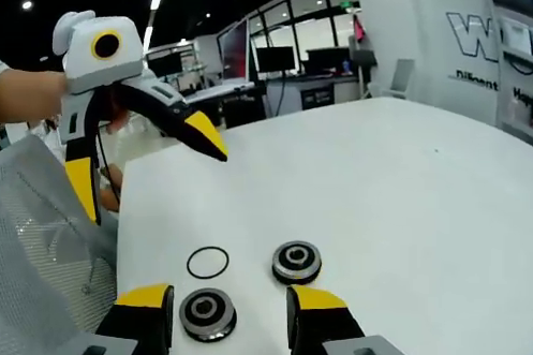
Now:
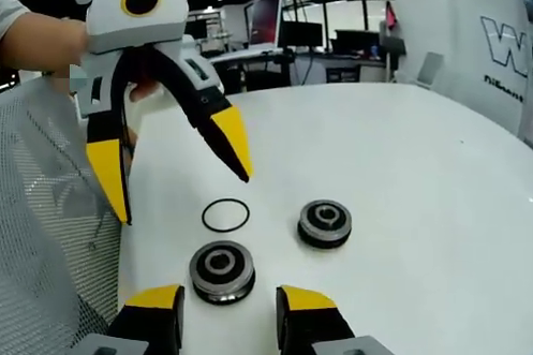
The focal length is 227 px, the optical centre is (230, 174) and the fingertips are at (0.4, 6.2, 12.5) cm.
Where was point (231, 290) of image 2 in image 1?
[218, 329]
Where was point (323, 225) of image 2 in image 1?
[293, 266]
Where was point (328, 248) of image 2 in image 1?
[302, 284]
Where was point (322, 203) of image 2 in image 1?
[292, 244]
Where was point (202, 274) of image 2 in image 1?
[189, 318]
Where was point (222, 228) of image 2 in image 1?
[205, 275]
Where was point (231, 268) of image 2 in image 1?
[214, 312]
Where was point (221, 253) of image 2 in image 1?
[204, 300]
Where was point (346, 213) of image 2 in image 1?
[315, 251]
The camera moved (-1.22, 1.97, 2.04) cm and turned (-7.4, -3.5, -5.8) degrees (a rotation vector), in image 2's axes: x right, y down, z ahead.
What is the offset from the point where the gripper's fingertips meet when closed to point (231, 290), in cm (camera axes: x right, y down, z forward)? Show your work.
Same point in image 1: (218, 329)
Lens distortion: too large to triangulate
Depth by eye ≈ 12.4 cm
Right of the camera ≈ 0.1 cm
Down from the camera ≈ 7.0 cm
Offset = (right, down, depth) - fingertips = (0.1, 7.0, 12.4) - (0.4, 6.2, 12.5) = (-0.3, 0.8, -0.1) cm
Between the fingers? yes
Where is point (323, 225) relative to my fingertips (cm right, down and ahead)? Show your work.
Same point in image 1: (293, 266)
Lens distortion: too large to triangulate
Depth by eye ≈ 15.2 cm
Right of the camera ≈ 6.7 cm
Down from the camera ≈ 3.7 cm
Offset = (right, down, depth) - fingertips = (6.7, 3.7, 15.2) - (0.4, 6.2, 12.5) = (6.3, -2.5, 2.7) cm
Between the fingers? no
